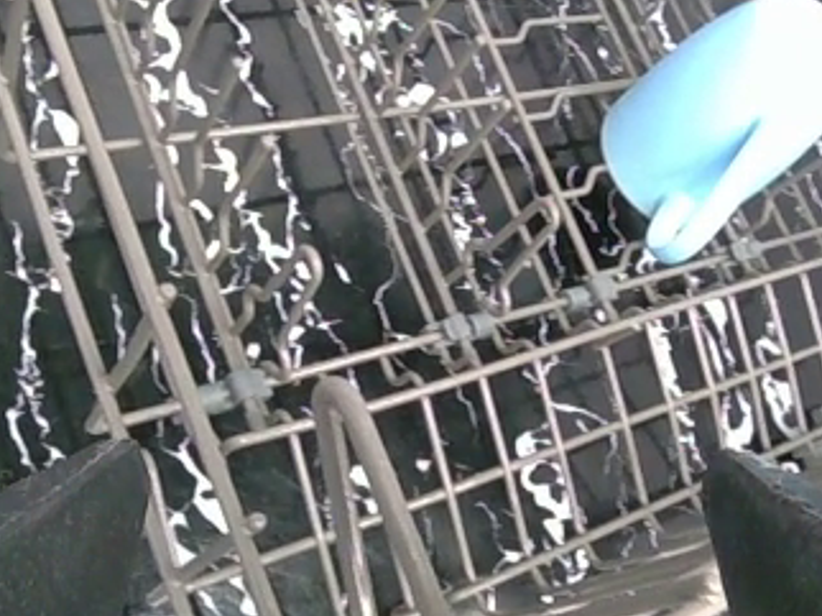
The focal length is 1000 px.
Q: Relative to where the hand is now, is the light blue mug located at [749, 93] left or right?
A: Aligning the TCP with the light blue mug located at [749, 93] requires a shift to the right.
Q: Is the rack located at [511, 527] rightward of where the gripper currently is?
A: Yes
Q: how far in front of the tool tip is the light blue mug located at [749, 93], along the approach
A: The light blue mug located at [749, 93] lies ahead of the gripper tips, along the gripper axis, by 0.280 meters.
